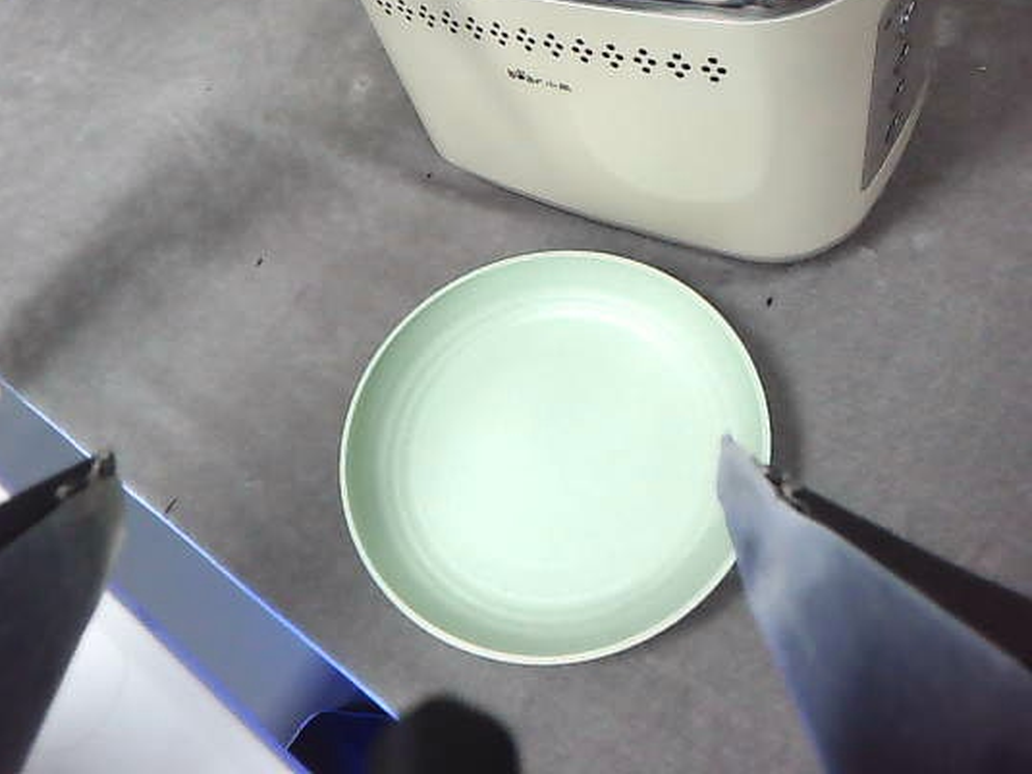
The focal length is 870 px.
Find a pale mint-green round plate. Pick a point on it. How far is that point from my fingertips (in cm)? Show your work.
Where the fingertips would meet: pixel (429, 476), depth ≈ 13.4 cm
Pale mint-green round plate: pixel (554, 452), depth ≈ 41.7 cm
Ahead = object depth - fingertip depth = 41.7 - 13.4 = 28.3 cm
Right of the fingertips ≈ 6.0 cm
Down from the fingertips ≈ 4.3 cm
Straight-line distance = √(ahead² + right² + down²) = √(28.3² + 6.0² + 4.3²) = 29.2 cm
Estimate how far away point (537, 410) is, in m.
0.430
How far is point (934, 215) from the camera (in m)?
0.418
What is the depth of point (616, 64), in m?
0.343
